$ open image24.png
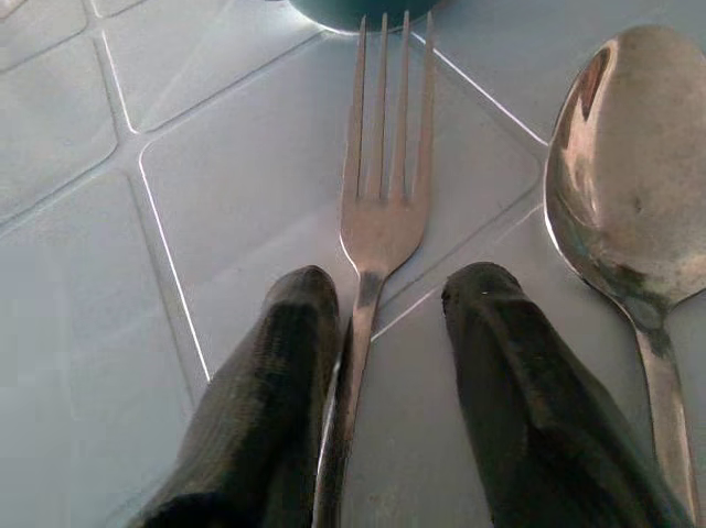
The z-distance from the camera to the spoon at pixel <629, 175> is 10 centimetres.
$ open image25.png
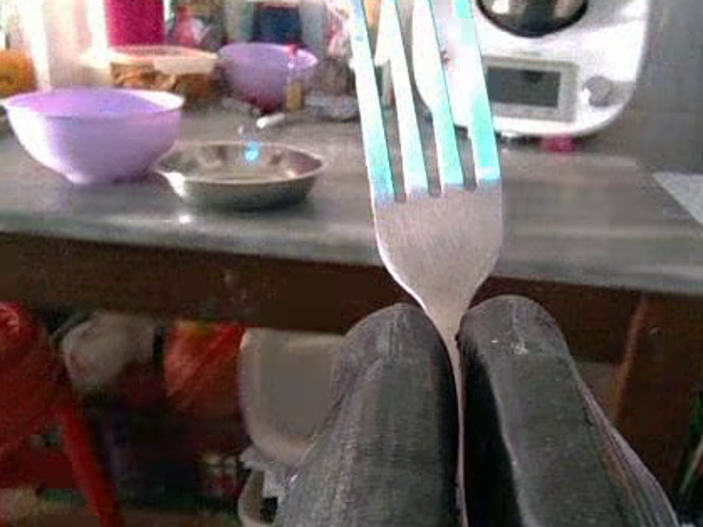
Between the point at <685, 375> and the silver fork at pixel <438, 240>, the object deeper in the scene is the point at <685, 375>.
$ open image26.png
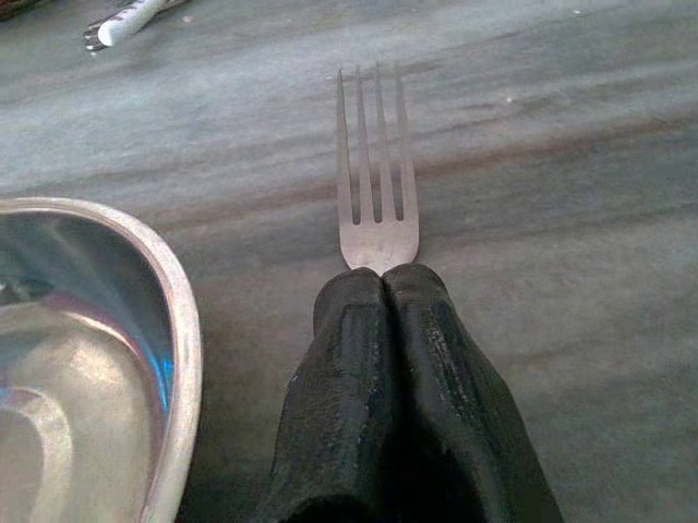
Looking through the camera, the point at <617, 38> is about 17 centimetres away.
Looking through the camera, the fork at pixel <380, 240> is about 12 centimetres away.
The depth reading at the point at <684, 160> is 12 centimetres.
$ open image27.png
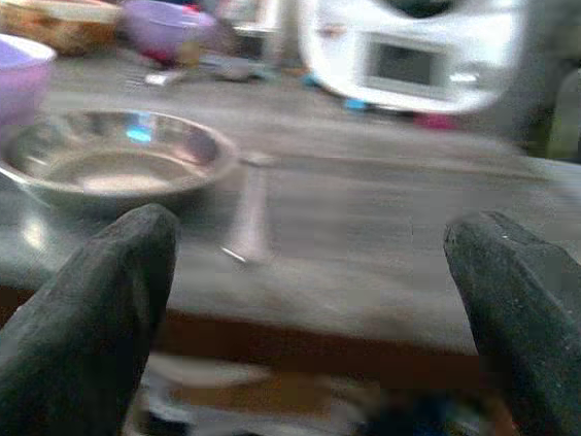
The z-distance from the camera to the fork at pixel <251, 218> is 26 centimetres.
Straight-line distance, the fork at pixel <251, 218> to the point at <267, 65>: 52 centimetres.
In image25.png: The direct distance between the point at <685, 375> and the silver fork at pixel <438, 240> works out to 48 centimetres.
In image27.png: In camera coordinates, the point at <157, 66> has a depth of 58 centimetres.
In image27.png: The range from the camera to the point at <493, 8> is 57 centimetres.
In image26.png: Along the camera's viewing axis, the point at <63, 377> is 11 centimetres out.
